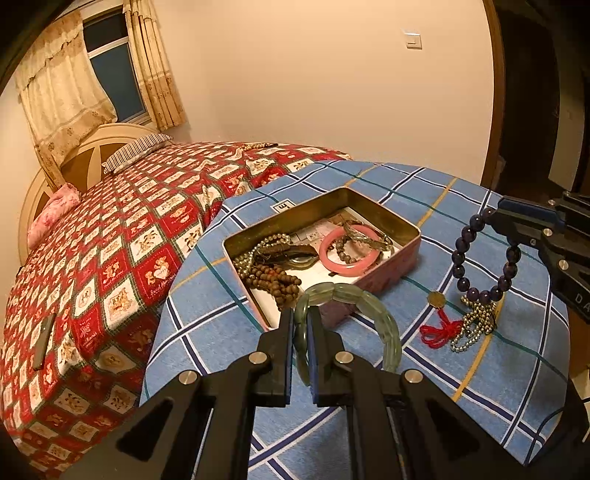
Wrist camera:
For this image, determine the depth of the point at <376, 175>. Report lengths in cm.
I'd say 40.1cm.
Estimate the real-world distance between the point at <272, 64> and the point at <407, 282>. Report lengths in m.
roughly 1.808m
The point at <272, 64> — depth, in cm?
Estimated at 125.8cm.
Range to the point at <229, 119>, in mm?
Approximately 1989mm.
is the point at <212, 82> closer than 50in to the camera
No
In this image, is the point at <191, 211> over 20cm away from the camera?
Yes
